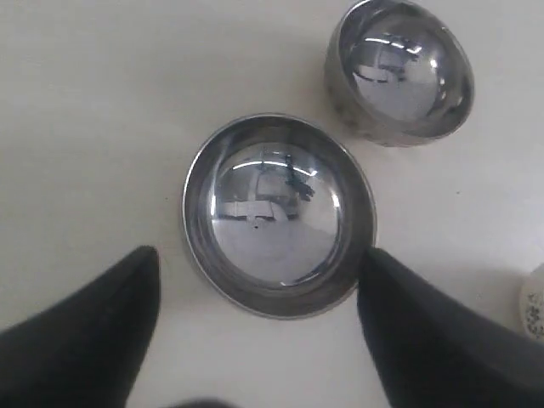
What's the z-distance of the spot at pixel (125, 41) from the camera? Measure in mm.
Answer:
349 mm
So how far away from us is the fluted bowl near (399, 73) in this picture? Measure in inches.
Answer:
14.8 in
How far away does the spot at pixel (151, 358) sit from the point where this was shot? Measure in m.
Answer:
0.283 m
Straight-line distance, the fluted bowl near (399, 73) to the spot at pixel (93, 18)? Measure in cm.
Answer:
26.4 cm
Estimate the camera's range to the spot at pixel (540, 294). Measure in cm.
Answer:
37.9 cm
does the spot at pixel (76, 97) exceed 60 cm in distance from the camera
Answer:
Nope
